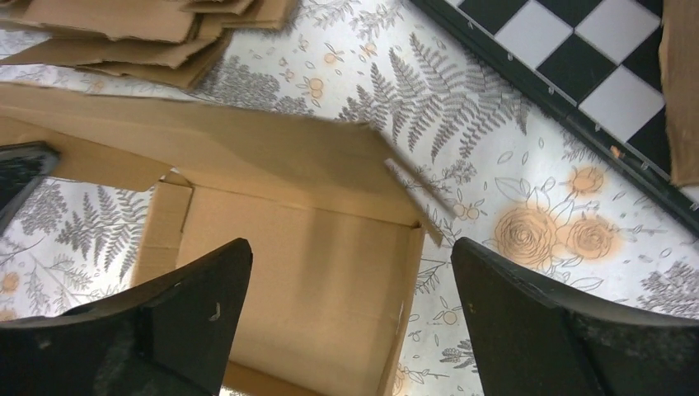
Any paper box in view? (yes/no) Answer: yes
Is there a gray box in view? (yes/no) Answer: no
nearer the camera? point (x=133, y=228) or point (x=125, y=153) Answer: Point (x=125, y=153).
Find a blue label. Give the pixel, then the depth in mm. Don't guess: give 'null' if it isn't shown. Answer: null
